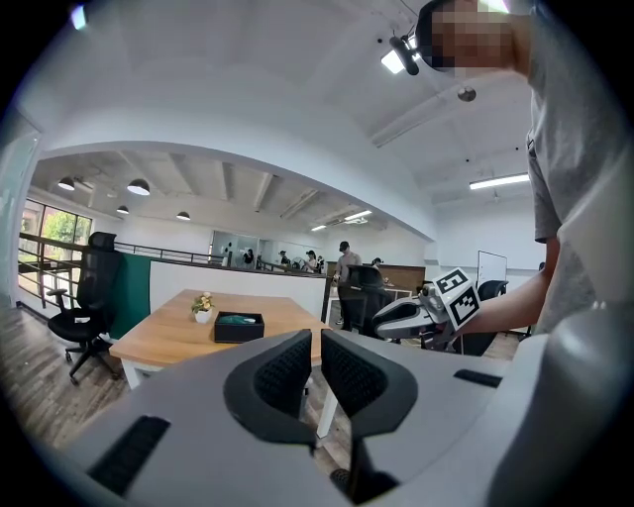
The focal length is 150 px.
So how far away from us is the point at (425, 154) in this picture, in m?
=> about 2.327 m
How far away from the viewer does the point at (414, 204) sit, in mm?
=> about 2984 mm
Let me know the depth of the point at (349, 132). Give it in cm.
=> about 209.6 cm
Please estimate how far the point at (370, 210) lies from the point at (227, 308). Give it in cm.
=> about 245.5 cm
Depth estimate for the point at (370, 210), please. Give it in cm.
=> about 243.7 cm
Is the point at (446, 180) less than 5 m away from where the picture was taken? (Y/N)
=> Y
